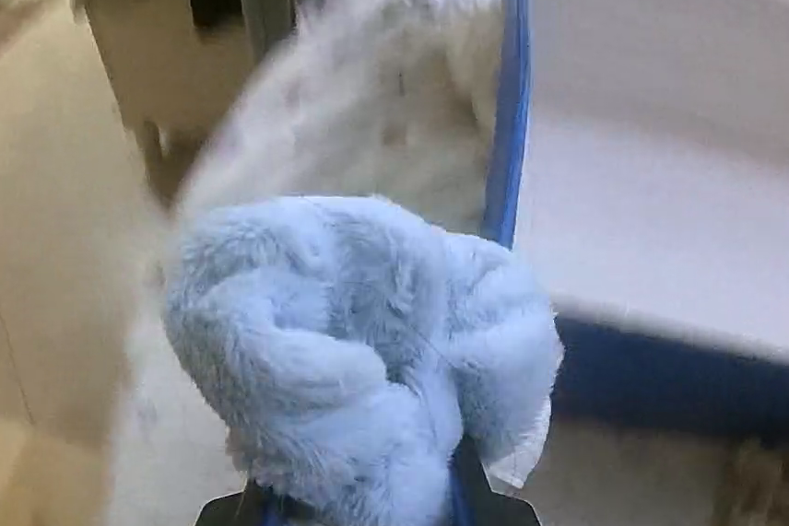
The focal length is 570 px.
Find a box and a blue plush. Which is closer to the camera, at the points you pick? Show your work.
Box: at (748, 183), depth: about 31.8 cm
Blue plush: at (349, 333), depth: about 9.4 cm
Compare the depths: 9.4 < 31.8
Answer: blue plush
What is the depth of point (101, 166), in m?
1.143
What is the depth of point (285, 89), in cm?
40.8
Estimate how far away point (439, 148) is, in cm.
37.7
